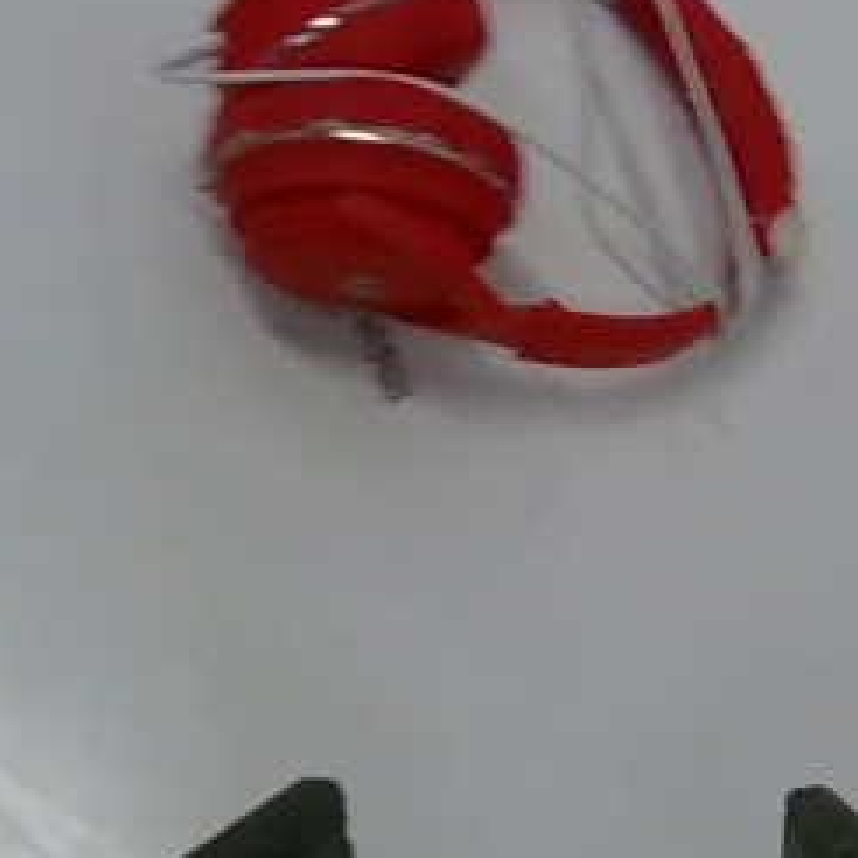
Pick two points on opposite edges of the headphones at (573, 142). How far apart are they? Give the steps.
Real span: about 19.4 cm
Endpoints: (207, 43), (792, 201)
Span in pixels = sqrt((792 - 207)^2 + (201 - 43)^2) = 606 px
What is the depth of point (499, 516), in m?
0.435
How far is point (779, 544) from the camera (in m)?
0.462
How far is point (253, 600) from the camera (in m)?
0.403
